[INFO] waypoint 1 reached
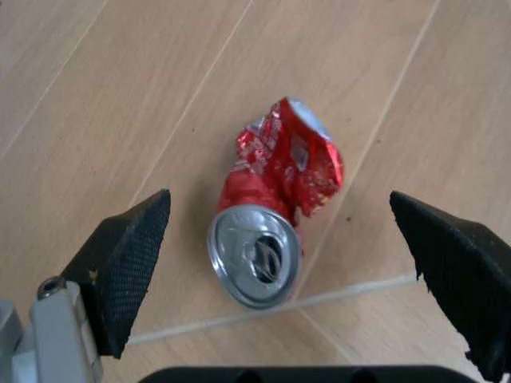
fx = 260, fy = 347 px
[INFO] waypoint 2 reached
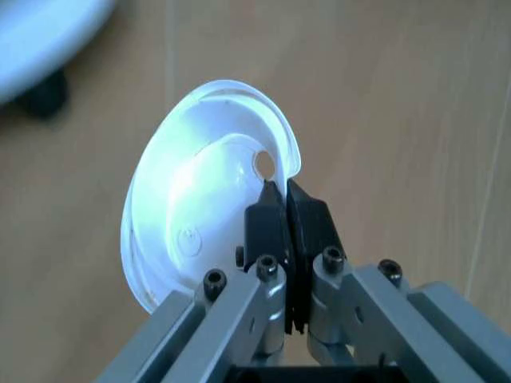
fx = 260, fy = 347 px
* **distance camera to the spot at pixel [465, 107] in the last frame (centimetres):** 33.0
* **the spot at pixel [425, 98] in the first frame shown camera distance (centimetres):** 21.1
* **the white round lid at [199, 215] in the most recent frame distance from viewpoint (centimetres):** 15.7
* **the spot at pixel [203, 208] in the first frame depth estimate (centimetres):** 22.2
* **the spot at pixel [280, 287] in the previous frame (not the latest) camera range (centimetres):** 15.5
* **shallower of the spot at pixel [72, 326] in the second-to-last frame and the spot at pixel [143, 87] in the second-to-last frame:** spot at pixel [72, 326] in the second-to-last frame
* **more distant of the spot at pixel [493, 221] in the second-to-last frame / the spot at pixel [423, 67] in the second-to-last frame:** spot at pixel [423, 67] in the second-to-last frame
